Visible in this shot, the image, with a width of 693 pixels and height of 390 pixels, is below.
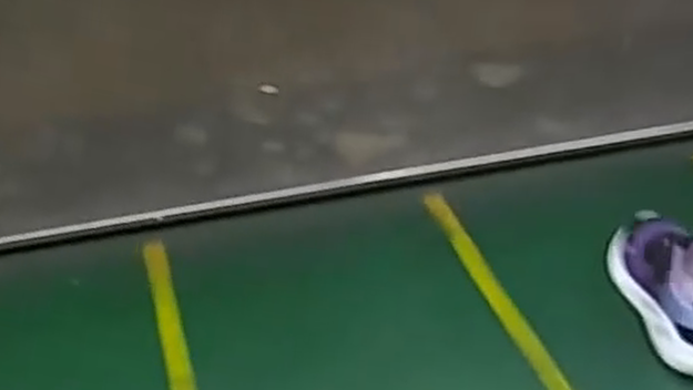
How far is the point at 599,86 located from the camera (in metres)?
1.476

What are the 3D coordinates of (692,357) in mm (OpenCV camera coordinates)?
(314, 151, 821)

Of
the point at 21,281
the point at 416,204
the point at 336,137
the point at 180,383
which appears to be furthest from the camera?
the point at 336,137

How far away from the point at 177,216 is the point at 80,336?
18.1cm

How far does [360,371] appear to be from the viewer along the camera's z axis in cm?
85.2

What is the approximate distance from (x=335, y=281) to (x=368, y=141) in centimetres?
25.3

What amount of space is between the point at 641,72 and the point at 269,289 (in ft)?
2.765

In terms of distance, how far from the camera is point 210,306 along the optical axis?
0.898m

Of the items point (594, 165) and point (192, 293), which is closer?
point (192, 293)

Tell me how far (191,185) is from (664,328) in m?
0.527

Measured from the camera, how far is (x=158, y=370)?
2.833ft

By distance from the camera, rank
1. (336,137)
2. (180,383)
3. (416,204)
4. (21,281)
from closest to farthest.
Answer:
(180,383), (21,281), (416,204), (336,137)

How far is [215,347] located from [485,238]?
425 millimetres

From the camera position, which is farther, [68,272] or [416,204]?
[416,204]

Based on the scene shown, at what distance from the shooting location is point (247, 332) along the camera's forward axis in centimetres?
87.9

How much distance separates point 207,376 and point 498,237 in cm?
46.3

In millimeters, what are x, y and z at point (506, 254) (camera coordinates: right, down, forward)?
(202, 78, 1133)

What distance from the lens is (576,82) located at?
147.3cm

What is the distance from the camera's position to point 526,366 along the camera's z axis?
82.9 centimetres

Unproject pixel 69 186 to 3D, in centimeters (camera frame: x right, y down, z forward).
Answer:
(-33.7, -1.1, 101.8)

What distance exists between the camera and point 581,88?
4.838 feet

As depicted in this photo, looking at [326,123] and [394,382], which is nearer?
[394,382]

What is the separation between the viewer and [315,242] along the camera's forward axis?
3.137ft
